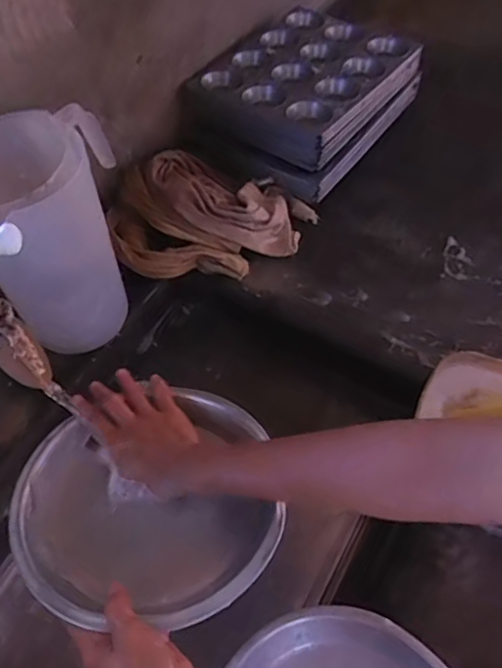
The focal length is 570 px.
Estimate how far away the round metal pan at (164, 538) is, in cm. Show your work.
Endpoints: (8, 511), (285, 511)
Actual span ≈ 24.3 cm
Span in the image = 285 - 8 = 277 px
Depth = focal length · actual span / span in the image = 570 · 24.3 / 277 = 50.0 cm
